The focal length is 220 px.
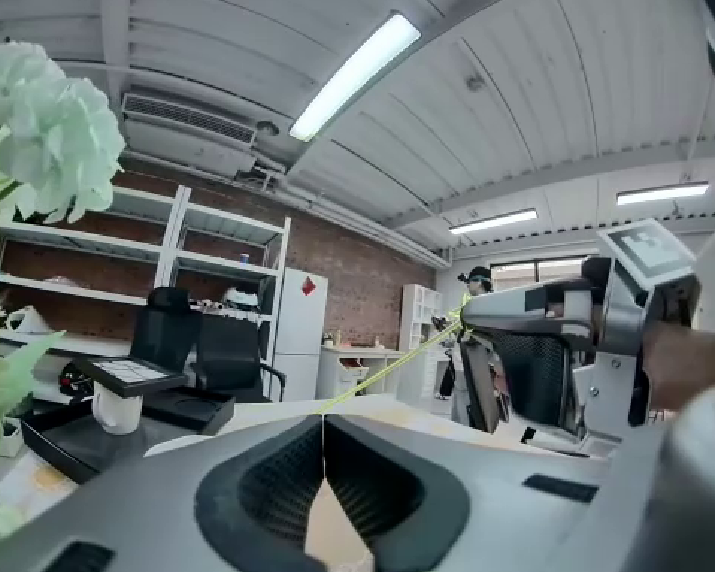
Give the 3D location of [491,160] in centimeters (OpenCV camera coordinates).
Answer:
(147.8, -135.8, 218.5)

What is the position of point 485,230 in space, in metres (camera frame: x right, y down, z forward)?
(2.211, -0.961, 3.695)

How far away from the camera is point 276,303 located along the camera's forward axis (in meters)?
1.898

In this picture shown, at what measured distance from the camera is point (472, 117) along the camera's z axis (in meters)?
1.704

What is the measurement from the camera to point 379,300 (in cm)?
377.5

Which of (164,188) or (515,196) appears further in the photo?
(515,196)

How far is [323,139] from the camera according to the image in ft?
6.246

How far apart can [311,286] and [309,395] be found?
3.684 feet

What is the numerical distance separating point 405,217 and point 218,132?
9.180ft

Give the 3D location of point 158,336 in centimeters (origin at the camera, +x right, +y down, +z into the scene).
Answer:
(-118.7, 29.1, 102.0)

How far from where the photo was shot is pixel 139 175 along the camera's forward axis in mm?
1608

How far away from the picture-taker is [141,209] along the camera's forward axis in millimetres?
1448

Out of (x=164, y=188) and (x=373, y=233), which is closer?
(x=164, y=188)

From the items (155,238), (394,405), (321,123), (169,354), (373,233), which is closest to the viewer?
(394,405)

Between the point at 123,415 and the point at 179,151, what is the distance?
2.591 metres

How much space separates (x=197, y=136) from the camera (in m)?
1.576

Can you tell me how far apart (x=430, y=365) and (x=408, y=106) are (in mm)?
3439

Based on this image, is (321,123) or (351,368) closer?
(321,123)

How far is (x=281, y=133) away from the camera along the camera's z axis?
2.025 m

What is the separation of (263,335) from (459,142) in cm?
268.9

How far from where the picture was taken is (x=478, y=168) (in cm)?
233.6

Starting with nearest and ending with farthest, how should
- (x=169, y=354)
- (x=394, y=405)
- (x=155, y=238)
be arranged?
1. (x=394, y=405)
2. (x=169, y=354)
3. (x=155, y=238)

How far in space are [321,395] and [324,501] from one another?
259.7 centimetres
